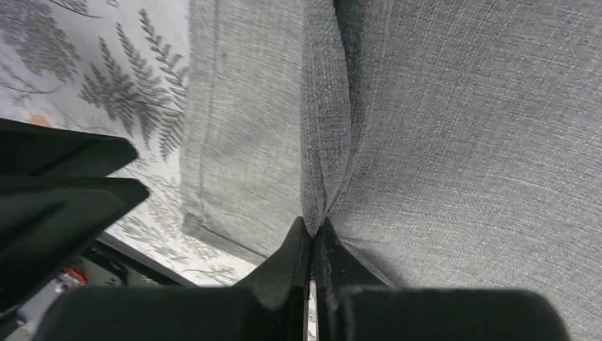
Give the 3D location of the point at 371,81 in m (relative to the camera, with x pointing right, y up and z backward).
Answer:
(0.026, 0.033, -0.132)

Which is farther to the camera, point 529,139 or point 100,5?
point 100,5

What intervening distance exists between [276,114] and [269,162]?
0.102 ft

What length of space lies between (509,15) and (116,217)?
187 mm

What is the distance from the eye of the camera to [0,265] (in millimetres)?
162

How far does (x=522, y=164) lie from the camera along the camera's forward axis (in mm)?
126

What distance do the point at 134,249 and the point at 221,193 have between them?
0.506 ft

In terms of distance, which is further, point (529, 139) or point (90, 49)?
point (90, 49)

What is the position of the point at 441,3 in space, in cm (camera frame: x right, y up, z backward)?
(4.4, 5.3, -11.1)

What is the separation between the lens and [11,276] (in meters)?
0.166

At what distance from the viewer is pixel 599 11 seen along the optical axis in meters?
0.098

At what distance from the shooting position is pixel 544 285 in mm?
157

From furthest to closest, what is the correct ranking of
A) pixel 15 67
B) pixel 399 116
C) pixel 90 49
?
pixel 15 67 > pixel 90 49 > pixel 399 116

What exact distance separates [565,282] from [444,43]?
0.395 feet

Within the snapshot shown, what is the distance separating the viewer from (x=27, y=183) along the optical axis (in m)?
0.154

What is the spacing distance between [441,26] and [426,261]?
0.352ft

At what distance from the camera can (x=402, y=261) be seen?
17.3 centimetres

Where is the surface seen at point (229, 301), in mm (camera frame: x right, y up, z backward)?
(-7, -12, -32)

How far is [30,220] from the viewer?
0.161 m

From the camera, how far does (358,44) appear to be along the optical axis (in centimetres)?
13.1

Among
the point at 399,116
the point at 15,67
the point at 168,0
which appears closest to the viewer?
the point at 399,116

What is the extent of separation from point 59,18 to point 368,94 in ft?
0.562
